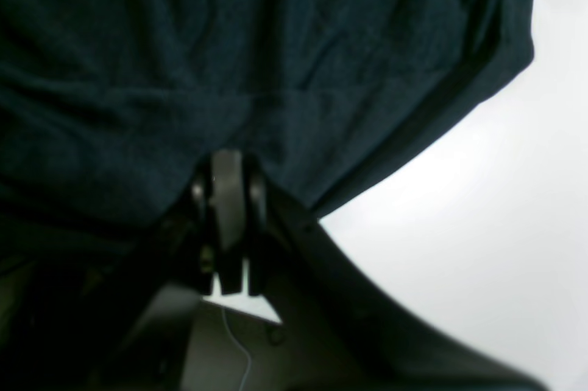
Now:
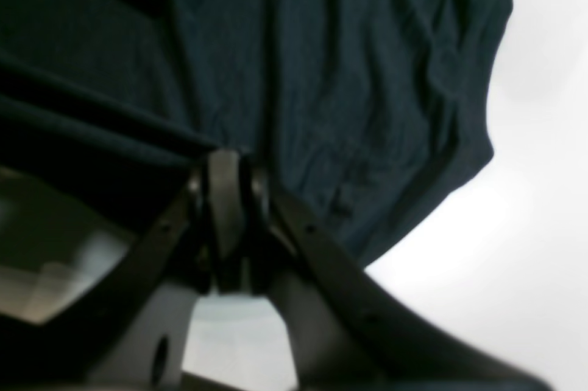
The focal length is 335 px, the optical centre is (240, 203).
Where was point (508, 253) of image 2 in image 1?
[526, 175]
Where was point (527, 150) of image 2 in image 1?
[567, 59]
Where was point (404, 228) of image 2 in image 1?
[422, 142]
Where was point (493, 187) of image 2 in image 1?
[524, 100]
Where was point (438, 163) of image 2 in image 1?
[470, 67]
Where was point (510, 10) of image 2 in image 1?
out of view
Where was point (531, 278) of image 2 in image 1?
[543, 202]
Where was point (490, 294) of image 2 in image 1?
[500, 218]
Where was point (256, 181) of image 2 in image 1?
on the gripper
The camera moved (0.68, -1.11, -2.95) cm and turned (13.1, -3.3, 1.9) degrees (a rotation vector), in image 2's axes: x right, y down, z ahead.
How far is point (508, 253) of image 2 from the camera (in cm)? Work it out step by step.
Match in image 1: (526, 175)
Lens distortion: small
With the camera's turn undone = (526, 175) rotated by (-13.1, 3.3, -1.9) degrees = (562, 242)
Parallax in x = 562 - 508 = 54 px
Pixels from centre = 562 - 240 = 322 px
Depth = (focal length · move right - pixels from centre · move ahead) / parallax = (335 · 0.68 - 322 · (-2.95)) / 54 = (227.8 - (-949.9)) / 54 = 1177.7 / 54 = 21.8 cm
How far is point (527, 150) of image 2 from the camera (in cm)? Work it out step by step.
Match in image 1: (567, 59)
Lens distortion: too large to triangulate
Estimated depth ≈ 23.2 cm
